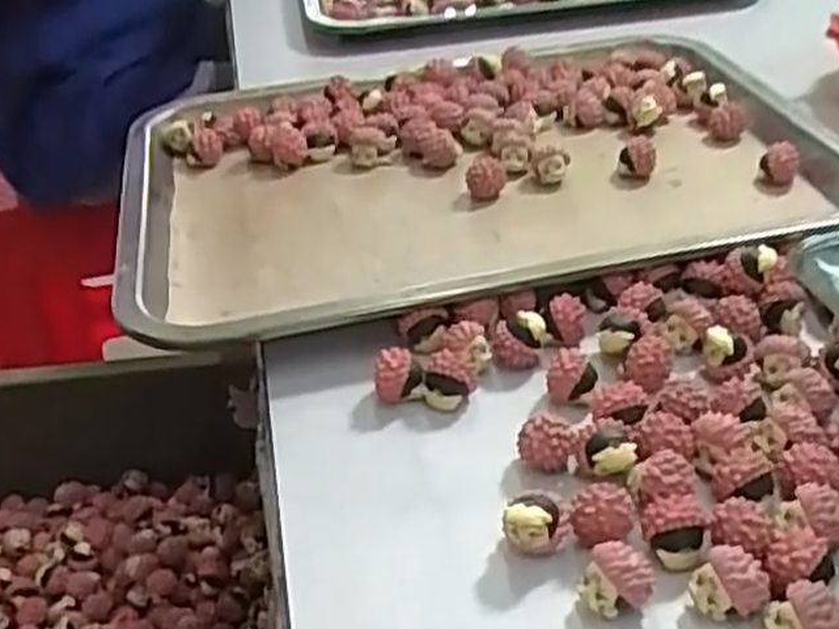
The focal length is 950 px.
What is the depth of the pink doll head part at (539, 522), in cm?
30.1
